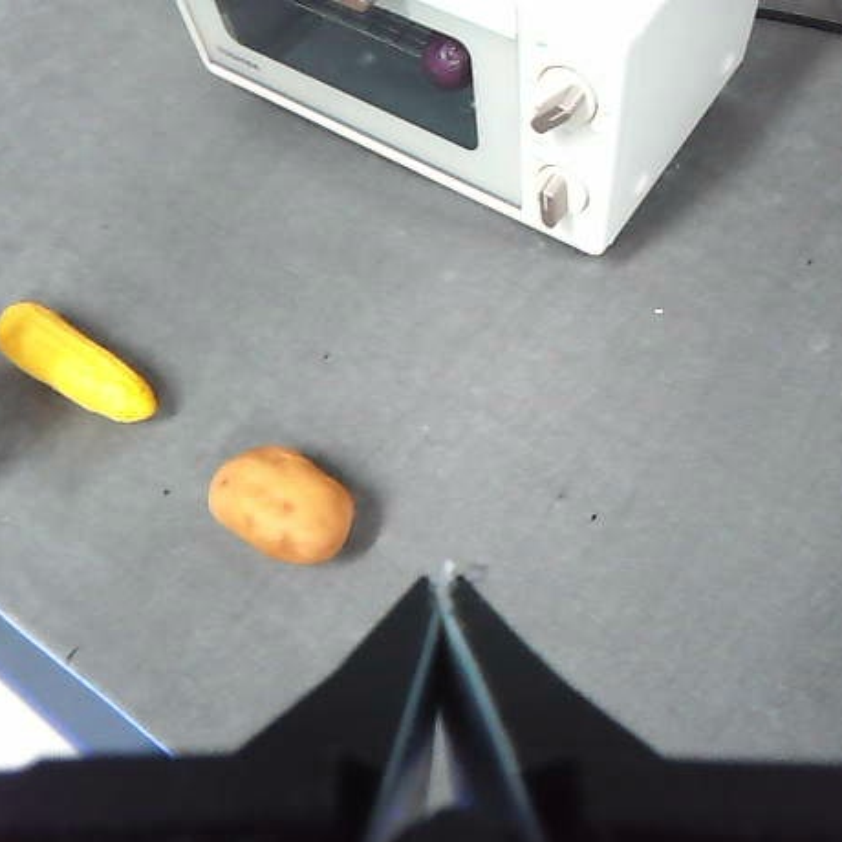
Q: What are the camera-frame x, y, z coordinates of the tan potato, in millimeters? The axes are x forward, y right, z up.
A: (479, -102, -33)
Q: With the camera at the origin and axes x forward, y right, z up, what are the coordinates of the yellow vegetable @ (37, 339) in millimeters?
A: (558, -274, 65)
